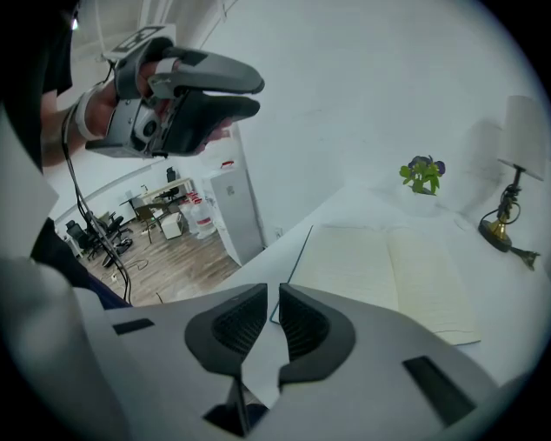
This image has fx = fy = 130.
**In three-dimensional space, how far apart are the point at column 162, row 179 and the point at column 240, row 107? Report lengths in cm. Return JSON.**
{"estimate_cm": 529.6}

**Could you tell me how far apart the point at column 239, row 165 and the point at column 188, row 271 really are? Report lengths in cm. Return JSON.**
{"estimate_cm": 131.2}

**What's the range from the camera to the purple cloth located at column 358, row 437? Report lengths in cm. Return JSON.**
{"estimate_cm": null}

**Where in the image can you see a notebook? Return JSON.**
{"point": [389, 275]}

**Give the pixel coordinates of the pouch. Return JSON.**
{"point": null}

